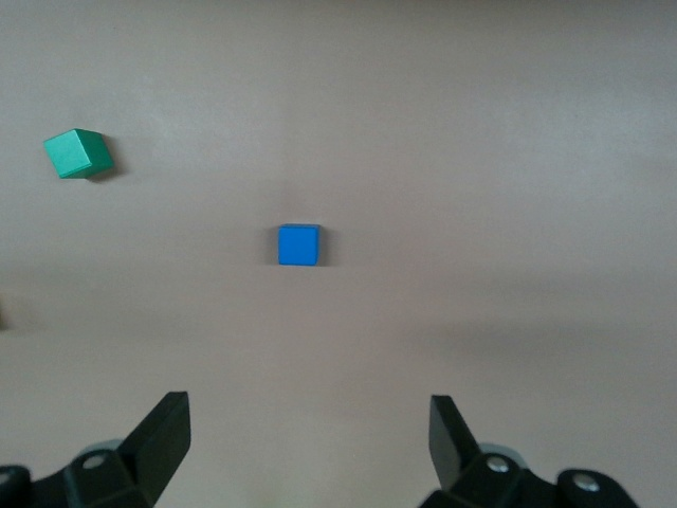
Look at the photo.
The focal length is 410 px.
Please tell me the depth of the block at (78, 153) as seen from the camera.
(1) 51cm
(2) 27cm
1
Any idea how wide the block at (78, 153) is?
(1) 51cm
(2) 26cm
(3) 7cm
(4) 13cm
3
